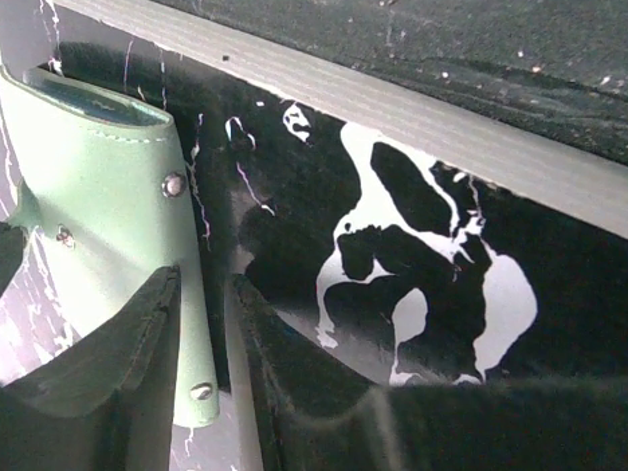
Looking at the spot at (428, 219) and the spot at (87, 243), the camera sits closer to the spot at (428, 219).
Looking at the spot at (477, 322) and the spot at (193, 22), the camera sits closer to the spot at (477, 322).
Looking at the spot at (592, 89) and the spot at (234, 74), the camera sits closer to the spot at (592, 89).
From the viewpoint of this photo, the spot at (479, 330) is 10.6 centimeters away.
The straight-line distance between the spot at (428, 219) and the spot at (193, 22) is 7.5 centimeters.
